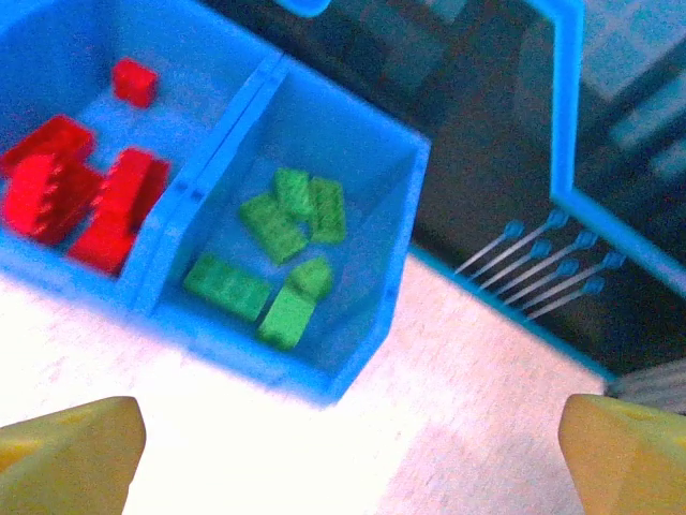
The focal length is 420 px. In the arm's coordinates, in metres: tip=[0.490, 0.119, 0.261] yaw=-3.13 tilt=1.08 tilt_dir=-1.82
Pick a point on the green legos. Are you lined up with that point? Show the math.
Green legos: pixel (281, 252)
Spot straight below the gripper: (193, 487)
Gap right in the picture ≈ 0.038 m
Gap up in the picture ≈ 0.184 m
Picture right, in the arm's axes = (cos(yaw), sin(yaw)) = (cos(-3.13), sin(-3.13)) = (-1.000, -0.012)
Picture up, in the arm's axes = (-sin(yaw), cos(yaw)) = (0.012, -1.000)
Move = gap right · picture right + gap up · picture up = 0.038 · (-1.000, -0.012) + 0.184 · (0.012, -1.000) = (-0.036, -0.184) m
Goal = tip + move = (0.490, 0.119) + (-0.036, -0.184) = (0.454, -0.065) m
Length of the move = √((-0.036)² + (-0.184)²) = 0.187 m
Lined up (within 0.02 m)? 0.187 ≥ 0.02, so no
